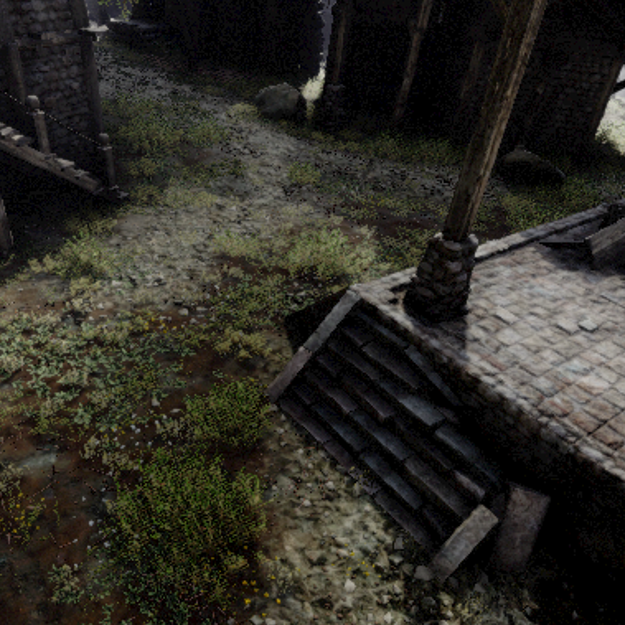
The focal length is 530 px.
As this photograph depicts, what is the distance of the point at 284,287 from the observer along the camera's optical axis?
38.5 ft

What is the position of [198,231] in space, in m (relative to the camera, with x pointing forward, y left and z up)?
(13.62, 2.99, 2.06)

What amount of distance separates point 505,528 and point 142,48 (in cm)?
3170

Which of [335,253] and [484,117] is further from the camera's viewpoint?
[335,253]

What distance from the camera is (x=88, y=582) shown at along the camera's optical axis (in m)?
5.77

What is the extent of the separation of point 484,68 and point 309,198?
9.57 metres

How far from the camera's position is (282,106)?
22.0m

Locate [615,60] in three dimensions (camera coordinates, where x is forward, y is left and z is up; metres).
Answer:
(20.71, -10.71, 8.91)

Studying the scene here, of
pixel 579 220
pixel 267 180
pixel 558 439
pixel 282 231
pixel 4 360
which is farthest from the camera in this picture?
pixel 267 180

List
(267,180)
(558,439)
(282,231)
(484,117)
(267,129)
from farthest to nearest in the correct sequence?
(267,129), (267,180), (282,231), (484,117), (558,439)

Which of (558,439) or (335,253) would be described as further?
(335,253)

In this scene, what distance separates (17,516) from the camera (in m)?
6.35

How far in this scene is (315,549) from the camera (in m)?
6.57

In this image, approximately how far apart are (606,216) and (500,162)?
7.96 meters

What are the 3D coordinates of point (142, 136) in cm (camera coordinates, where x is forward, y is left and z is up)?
(1716, 558, 568)

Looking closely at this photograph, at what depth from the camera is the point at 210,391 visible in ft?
27.8

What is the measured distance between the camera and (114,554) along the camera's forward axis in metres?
6.11

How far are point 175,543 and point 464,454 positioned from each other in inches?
154

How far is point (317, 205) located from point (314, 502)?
10.4 metres

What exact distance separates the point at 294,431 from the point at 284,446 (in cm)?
37

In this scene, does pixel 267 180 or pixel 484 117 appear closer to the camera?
pixel 484 117

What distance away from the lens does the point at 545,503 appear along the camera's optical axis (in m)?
6.72

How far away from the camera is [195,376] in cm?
900
